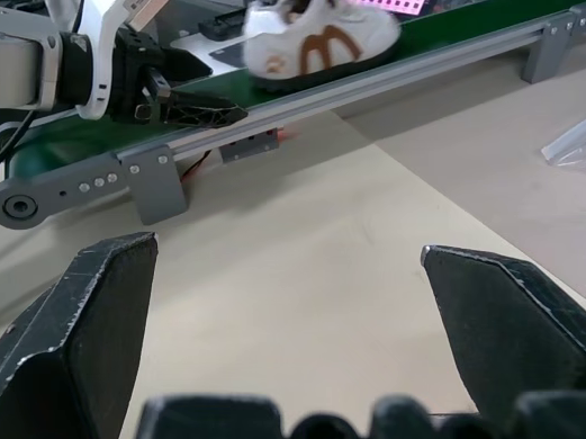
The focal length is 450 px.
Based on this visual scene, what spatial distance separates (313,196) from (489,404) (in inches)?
12.39

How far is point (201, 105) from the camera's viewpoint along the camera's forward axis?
0.33m

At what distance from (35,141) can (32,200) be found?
0.237 feet

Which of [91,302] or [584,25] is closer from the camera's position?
[91,302]

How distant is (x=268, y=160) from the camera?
0.44m

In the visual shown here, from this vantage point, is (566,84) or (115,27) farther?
(566,84)

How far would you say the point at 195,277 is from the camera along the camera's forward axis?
32.4 centimetres

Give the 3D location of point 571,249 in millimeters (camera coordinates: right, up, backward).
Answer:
(194, -21, -323)

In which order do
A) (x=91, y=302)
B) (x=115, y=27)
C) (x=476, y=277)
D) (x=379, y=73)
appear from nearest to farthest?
(x=91, y=302), (x=476, y=277), (x=115, y=27), (x=379, y=73)

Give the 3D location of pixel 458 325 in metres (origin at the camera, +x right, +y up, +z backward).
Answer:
(0.033, -0.022, -0.092)

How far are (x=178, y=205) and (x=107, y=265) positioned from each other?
1.026ft

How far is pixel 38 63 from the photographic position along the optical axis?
0.917 ft

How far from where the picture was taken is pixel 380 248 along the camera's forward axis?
1.105ft

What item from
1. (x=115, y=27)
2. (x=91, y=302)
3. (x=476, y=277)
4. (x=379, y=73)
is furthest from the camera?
(x=379, y=73)

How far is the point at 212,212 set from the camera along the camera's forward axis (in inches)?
15.00

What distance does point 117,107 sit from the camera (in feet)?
1.04

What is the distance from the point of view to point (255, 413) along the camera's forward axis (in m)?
0.05

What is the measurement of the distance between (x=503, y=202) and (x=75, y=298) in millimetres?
368

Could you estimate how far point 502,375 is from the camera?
77 millimetres

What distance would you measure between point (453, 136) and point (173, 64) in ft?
0.90

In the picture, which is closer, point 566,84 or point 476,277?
point 476,277

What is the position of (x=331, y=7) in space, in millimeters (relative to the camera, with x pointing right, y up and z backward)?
(33, 183, -391)

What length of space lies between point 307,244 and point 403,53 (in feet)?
0.75
